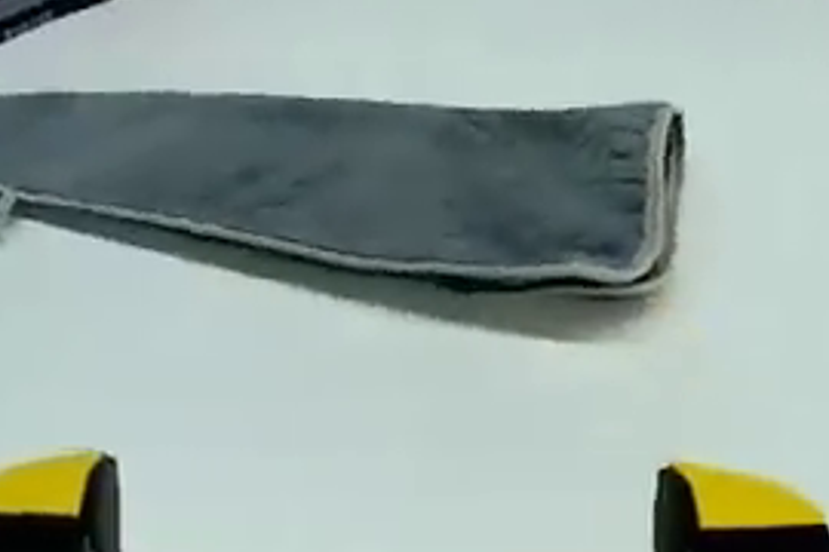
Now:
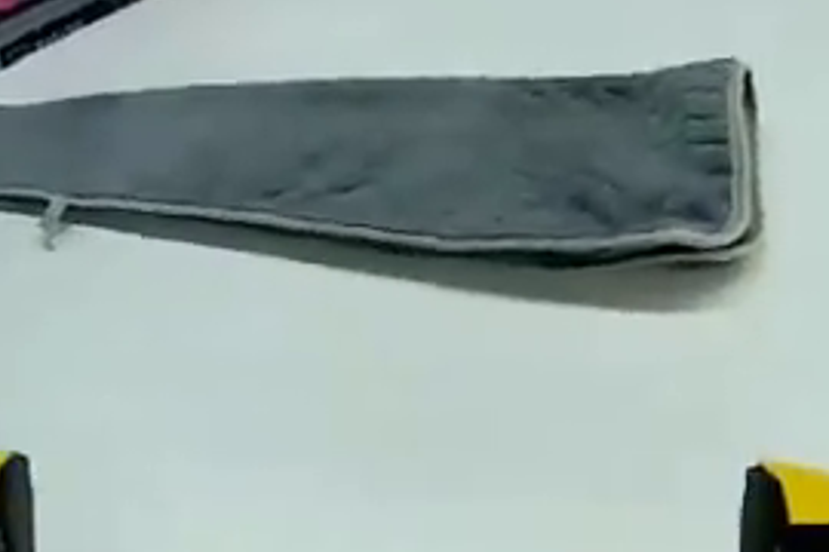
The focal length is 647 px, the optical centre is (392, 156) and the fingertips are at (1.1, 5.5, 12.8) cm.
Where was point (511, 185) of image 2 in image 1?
[434, 210]
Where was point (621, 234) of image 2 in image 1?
[527, 264]
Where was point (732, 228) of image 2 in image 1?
[638, 264]
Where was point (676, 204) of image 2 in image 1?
[590, 239]
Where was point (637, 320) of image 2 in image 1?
[541, 346]
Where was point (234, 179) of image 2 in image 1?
[177, 187]
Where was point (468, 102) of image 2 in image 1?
[406, 127]
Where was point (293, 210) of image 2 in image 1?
[227, 220]
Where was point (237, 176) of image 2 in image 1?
[180, 184]
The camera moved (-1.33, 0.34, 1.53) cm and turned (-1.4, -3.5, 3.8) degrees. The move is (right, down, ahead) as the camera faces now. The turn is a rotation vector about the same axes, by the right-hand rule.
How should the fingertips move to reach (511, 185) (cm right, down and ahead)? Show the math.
Match in image 1: (434, 210)
Lens distortion: small
Without the rotation = (434, 210) rotated by (1.4, 3.5, -3.8) degrees = (477, 190)
Parallax in x = 477 - 511 = -34 px
Pixels from centre = 477 - 392 = 85 px
Depth = (focal length * move right - pixels from centre * move ahead) / parallax = (647 * (-1.33) - 85 * 1.53) / (-34) = (-860.51 - 130.05) / (-34) = -990.56 / (-34) = 29.1 cm
Right of the camera = (x - centre x) * depth / focal length = (511 - 392) * 29.1 / 647 = 5.4 cm
Down from the camera = (y - centre y) * depth / focal length = (185 - 156) * 29.1 / 647 = 1.3 cm
Offset = (right, down, depth) - fingertips = (5.4, 1.3, 29.1) - (1.1, 5.5, 12.8) = (4.3, -4.2, 16.3) cm
Is that point where the fingertips would close? no
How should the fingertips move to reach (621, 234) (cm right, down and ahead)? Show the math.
Match in image 1: (527, 264)
Lens distortion: too large to triangulate
Depth by eye: about 23.0 cm
Right of the camera: about 8.6 cm
Down from the camera: about 2.9 cm
Offset = (right, down, depth) - fingertips = (8.6, 2.9, 23.0) - (1.1, 5.5, 12.8) = (7.5, -2.6, 10.2) cm
Is that point where the fingertips would close? no
